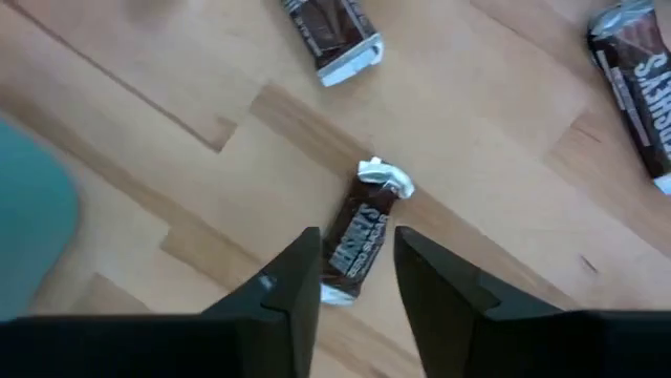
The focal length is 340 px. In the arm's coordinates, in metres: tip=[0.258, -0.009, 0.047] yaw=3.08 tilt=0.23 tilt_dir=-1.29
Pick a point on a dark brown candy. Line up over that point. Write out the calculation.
Dark brown candy: at (362, 233)
Where the gripper would land: (365, 213)
Offset right in the image ≈ -0.001 m
Offset up in the image ≈ -0.009 m
Image right, in the arm's axes = (cos(yaw), sin(yaw)) = (cos(3.08), sin(3.08)) = (-0.998, 0.062)
Image up, in the arm's axes = (-sin(yaw), cos(yaw)) = (-0.062, -0.998)
Move = offset right × image right + offset up × image up = -0.001 × (-0.998, 0.062) + (-0.009) × (-0.062, -0.998) = (0.002, 0.009) m
New position = tip + move = (0.258, -0.009) + (0.002, 0.009) = (0.260, 0.000) m
Length of the move = √(0.002² + 0.009²) = 0.009 m
Lined up to begin with (within 0.02 m)? 0.009 < 0.02, so yes
